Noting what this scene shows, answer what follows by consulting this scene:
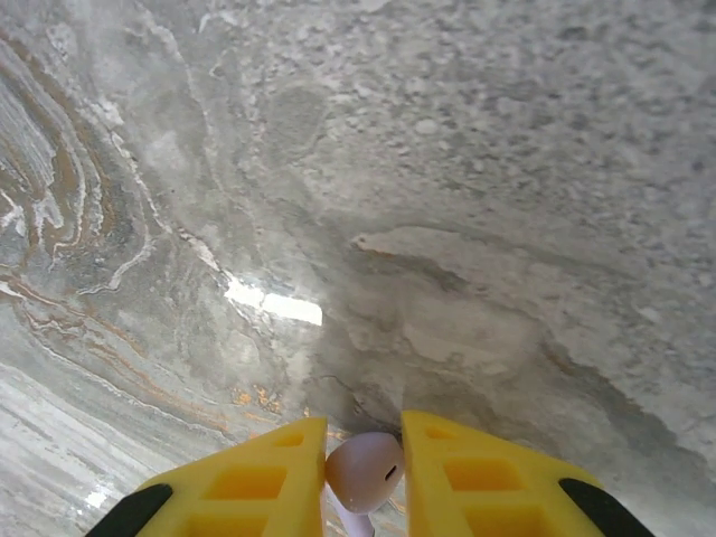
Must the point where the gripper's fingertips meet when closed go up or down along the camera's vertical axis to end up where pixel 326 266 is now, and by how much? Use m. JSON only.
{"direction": "up", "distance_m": 0.036}

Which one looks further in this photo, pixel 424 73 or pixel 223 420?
pixel 223 420

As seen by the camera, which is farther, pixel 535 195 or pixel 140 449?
pixel 140 449

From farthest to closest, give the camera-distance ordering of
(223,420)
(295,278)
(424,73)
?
(223,420) > (295,278) > (424,73)

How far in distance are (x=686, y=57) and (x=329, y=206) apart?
58 mm

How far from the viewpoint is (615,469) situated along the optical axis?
0.277 feet

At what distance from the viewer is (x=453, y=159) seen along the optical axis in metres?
0.072

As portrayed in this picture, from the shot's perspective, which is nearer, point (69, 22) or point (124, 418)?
point (69, 22)

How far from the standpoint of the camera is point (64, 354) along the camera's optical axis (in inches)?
4.67

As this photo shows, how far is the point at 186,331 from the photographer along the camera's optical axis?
103 millimetres

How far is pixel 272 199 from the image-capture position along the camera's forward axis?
84mm

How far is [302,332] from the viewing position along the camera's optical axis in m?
0.094

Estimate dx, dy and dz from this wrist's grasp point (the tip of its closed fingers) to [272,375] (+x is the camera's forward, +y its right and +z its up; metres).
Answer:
(0.007, -0.021, 0.011)

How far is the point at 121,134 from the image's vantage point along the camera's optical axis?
8.9cm

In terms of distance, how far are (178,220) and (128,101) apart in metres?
0.025

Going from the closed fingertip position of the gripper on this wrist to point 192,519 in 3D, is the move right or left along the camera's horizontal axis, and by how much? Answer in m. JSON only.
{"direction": "left", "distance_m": 0.023}

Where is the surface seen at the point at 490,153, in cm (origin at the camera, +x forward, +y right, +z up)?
(7.0, 2.1, 1.9)

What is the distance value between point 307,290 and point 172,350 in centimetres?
4.2

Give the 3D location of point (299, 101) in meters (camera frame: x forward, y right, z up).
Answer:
(0.076, -0.011, 0.029)

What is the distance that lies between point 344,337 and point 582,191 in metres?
0.052

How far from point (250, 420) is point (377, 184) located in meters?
0.067

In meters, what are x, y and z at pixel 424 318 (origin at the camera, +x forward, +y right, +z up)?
(0.084, 0.013, -0.009)

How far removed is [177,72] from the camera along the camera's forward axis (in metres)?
0.080

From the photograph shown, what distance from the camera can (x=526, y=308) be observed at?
0.078m

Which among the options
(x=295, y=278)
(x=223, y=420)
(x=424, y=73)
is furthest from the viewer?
(x=223, y=420)

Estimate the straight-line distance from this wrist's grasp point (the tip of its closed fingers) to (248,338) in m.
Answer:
0.033
